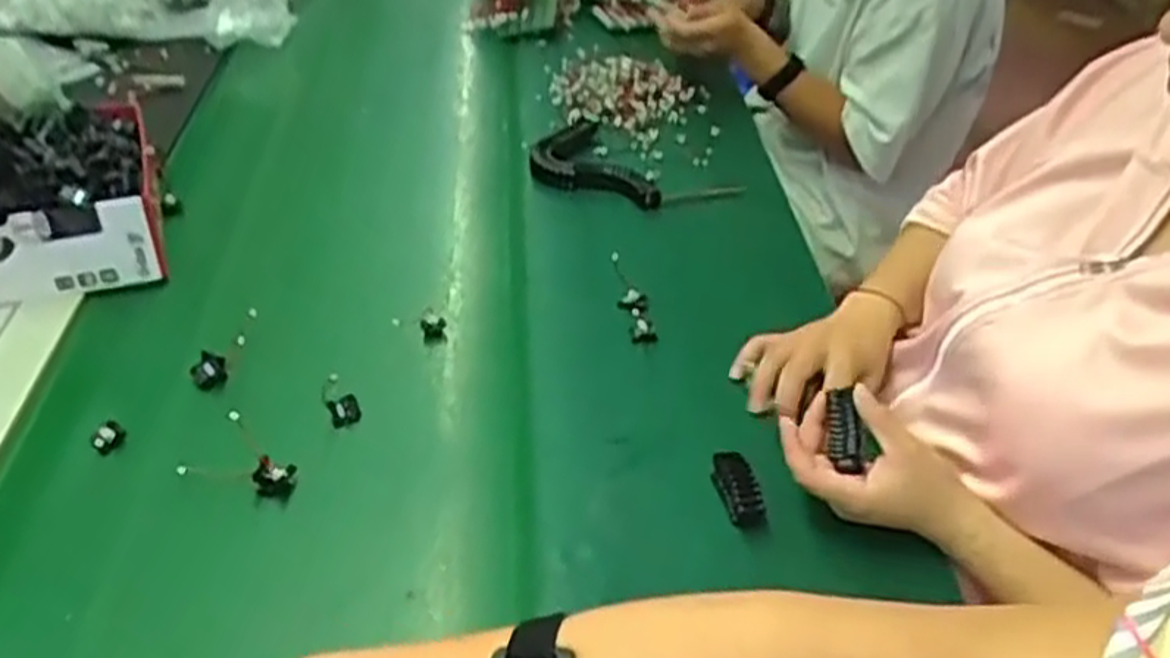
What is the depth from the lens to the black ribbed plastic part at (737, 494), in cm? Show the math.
Edges: (721, 451), (755, 527)
True size across the view ≈ 6.2 cm
Size in pixels = √((755 − 721)² + (527 − 451)²) = 83 px
Focal length ≈ 1010 px
Distance from the camera = focal length × true size ÷ size in pixels = 1010 × 6.2 ÷ 83 = 75.4 cm
